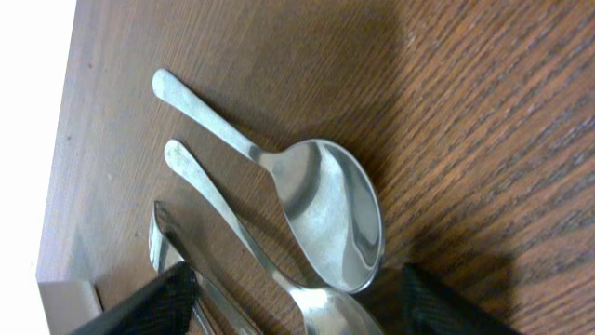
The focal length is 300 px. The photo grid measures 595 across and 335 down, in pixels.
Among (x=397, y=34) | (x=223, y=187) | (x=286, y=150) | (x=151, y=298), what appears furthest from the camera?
(x=223, y=187)

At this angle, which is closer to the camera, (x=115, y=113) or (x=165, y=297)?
(x=165, y=297)

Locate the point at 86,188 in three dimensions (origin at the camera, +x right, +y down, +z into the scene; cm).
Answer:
(-21.8, 2.3, 31.4)

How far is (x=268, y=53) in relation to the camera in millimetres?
135

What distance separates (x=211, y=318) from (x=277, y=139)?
4.55 inches

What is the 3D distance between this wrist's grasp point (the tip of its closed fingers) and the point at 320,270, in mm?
25

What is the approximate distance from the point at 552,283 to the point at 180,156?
0.587ft

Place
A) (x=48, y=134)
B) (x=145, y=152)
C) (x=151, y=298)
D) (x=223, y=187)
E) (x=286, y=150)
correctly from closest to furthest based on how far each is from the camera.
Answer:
1. (x=151, y=298)
2. (x=286, y=150)
3. (x=223, y=187)
4. (x=145, y=152)
5. (x=48, y=134)

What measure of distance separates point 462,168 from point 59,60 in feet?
1.436

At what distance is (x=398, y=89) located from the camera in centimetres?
9.8

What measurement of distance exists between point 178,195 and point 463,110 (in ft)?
0.540

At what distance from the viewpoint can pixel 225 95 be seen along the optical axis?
6.15 inches

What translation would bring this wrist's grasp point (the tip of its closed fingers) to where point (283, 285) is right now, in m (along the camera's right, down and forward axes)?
(-0.005, 0.019, 0.041)

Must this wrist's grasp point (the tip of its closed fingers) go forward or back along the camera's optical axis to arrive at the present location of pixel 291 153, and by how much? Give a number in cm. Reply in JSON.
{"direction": "forward", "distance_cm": 3.0}

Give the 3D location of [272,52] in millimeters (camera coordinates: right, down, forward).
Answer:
(-10, -50, 133)

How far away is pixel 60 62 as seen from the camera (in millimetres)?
353

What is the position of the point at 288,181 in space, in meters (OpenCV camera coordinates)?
(-0.003, 0.006, 0.126)

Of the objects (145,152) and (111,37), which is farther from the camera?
(111,37)

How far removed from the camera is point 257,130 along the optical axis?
14.2cm

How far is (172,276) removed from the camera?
80 mm

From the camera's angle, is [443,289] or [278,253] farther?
[278,253]

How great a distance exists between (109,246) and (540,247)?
316 millimetres

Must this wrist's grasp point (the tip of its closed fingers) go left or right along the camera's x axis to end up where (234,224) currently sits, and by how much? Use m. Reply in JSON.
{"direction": "left", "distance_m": 0.031}

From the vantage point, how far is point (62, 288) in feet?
0.933

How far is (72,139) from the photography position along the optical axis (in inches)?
13.37

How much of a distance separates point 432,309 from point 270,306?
0.088 metres

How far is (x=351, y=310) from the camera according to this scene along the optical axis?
112 mm
